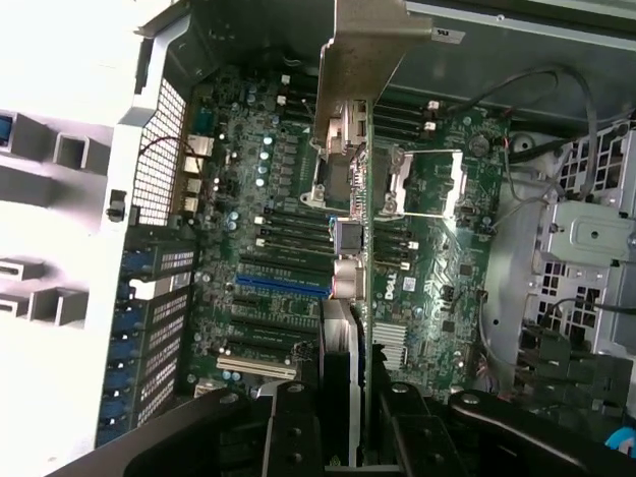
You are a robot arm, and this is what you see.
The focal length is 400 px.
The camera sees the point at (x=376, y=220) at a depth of 40 cm.
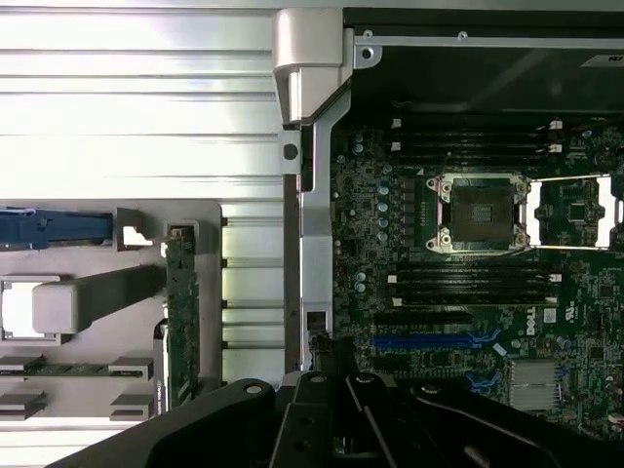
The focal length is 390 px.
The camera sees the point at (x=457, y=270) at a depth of 35 cm.
